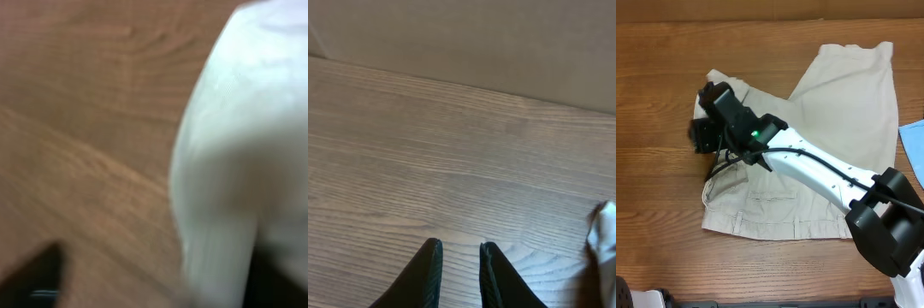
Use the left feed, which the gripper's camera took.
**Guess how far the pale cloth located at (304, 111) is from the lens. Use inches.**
7.5 inches, roughly.

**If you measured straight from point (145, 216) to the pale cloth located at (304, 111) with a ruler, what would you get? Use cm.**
roughly 14.0 centimetres

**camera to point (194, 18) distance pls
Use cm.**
23.9 centimetres from the camera.

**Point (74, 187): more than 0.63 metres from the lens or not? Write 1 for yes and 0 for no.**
0

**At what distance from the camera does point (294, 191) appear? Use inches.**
7.2 inches, roughly.

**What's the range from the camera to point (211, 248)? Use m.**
Around 0.201 metres.

